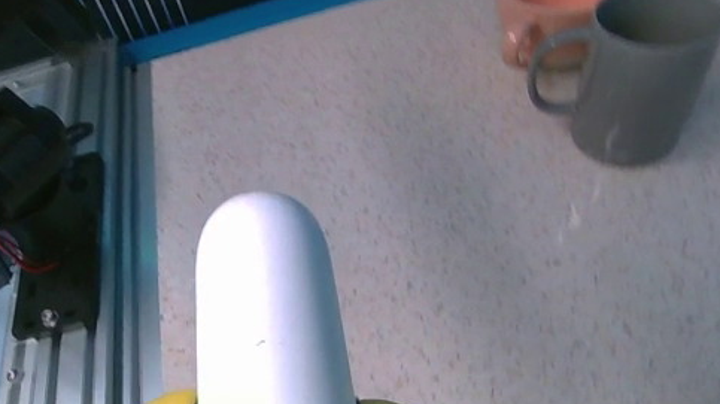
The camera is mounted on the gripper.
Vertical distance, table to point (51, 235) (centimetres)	4.3
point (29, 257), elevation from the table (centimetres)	2.9
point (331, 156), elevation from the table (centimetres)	0.0
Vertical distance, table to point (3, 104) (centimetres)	15.4
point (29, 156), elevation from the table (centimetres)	12.2
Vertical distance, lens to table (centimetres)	37.7
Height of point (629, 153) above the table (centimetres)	1.8
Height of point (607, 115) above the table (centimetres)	5.1
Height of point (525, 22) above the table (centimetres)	7.2
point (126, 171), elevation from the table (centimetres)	0.0
